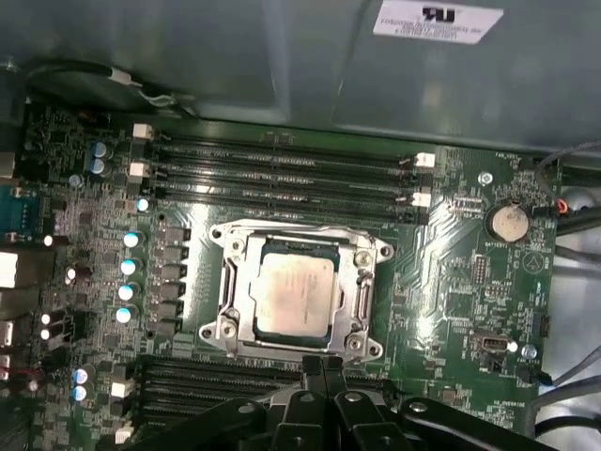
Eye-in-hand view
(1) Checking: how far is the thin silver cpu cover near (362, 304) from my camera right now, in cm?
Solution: 20.2 cm.
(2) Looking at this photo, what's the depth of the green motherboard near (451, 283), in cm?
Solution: 20.9 cm.
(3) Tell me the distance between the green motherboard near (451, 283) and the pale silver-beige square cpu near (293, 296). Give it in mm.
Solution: 89 mm.
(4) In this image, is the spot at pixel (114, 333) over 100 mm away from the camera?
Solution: Yes.
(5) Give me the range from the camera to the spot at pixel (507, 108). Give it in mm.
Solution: 153 mm.
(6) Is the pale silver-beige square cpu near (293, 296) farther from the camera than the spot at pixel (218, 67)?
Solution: Yes.
